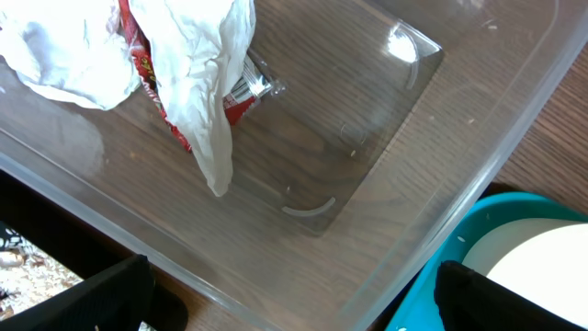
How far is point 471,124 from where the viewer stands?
0.205m

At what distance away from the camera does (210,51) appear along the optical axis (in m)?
0.169

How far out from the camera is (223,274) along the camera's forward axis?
0.765 ft

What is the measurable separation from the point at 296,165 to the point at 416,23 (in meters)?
0.126

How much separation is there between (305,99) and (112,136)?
146 mm

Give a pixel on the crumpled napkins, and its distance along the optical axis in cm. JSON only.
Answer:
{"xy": [203, 55], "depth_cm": 16.8}

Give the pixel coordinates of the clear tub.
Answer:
[368,119]

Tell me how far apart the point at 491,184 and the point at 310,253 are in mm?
139

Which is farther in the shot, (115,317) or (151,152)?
(151,152)

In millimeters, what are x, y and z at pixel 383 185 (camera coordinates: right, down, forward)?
(63, 13, 215)

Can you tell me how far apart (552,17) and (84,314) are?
28.1 cm

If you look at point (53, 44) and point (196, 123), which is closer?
point (196, 123)

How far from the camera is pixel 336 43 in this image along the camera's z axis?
0.202 m

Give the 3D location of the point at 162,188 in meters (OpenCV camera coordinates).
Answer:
(-0.101, 0.016, 0.225)

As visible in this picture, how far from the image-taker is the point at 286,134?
213mm

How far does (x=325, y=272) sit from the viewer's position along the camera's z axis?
8.97 inches

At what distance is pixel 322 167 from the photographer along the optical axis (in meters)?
0.215

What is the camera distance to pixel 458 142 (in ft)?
0.681

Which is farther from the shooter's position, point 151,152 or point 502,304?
point 151,152
